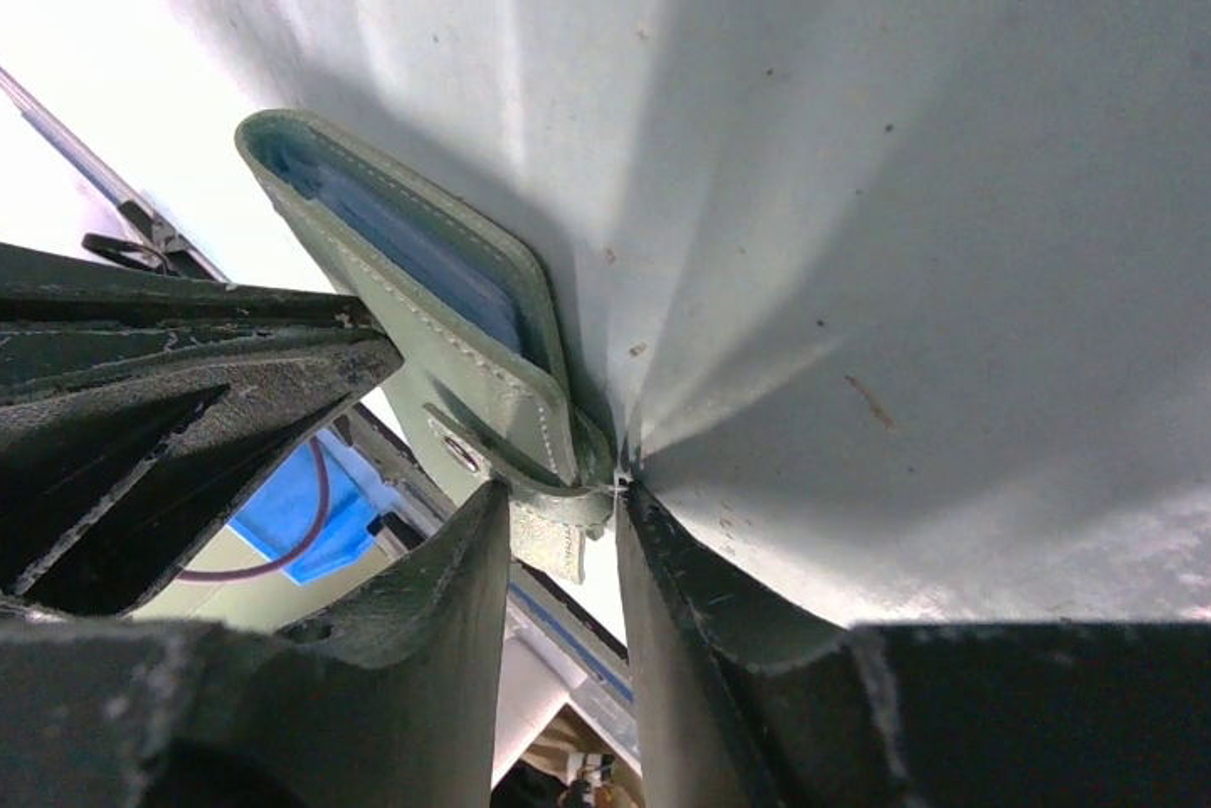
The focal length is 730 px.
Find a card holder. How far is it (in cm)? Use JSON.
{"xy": [448, 281], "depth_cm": 11.6}
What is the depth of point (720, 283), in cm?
8.0
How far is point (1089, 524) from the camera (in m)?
0.07
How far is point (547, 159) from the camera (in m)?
0.09
